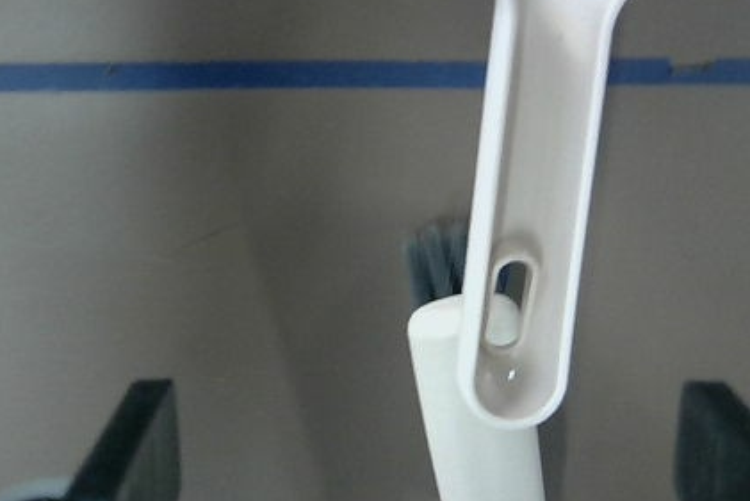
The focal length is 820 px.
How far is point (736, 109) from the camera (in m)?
0.291
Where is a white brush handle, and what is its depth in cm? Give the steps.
Position in the image: (489, 473)
Endpoints: (439, 484), (538, 462)
Size in the image = √((538 − 439)² + (484 − 462)²) = 101 px
Physical size ≈ 3.5 cm
Depth = focal length × physical size / size in the image = 820 × 3.5 / 101 = 28.4 cm
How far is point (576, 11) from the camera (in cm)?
25.5
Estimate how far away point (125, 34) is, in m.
0.267
